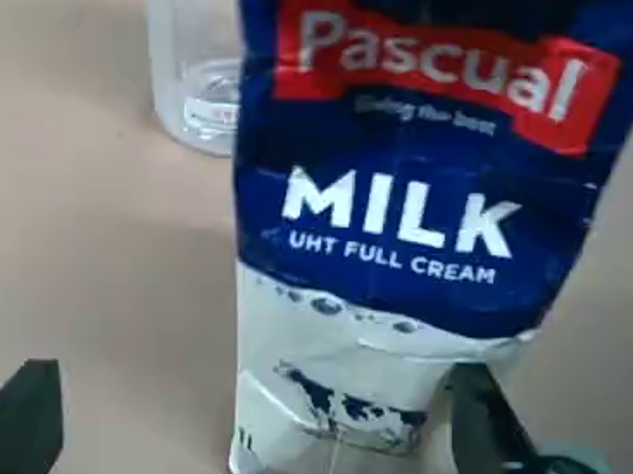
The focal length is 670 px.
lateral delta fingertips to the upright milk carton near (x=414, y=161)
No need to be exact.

3 centimetres right.

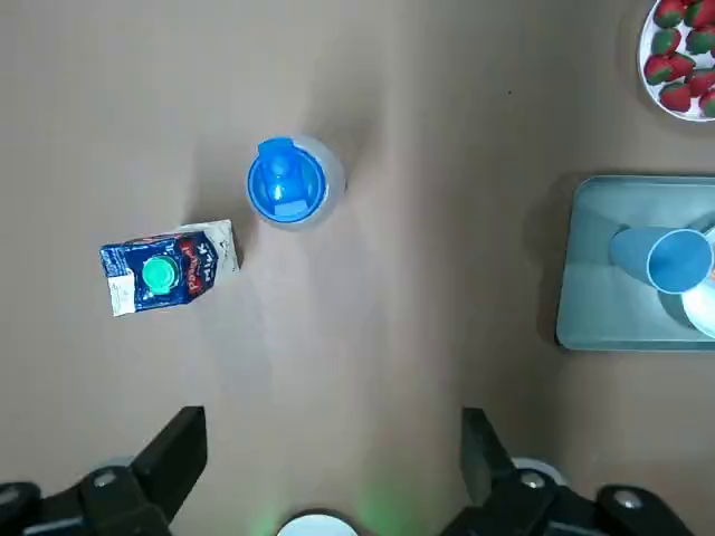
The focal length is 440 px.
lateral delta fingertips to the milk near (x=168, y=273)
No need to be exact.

18 centimetres left.

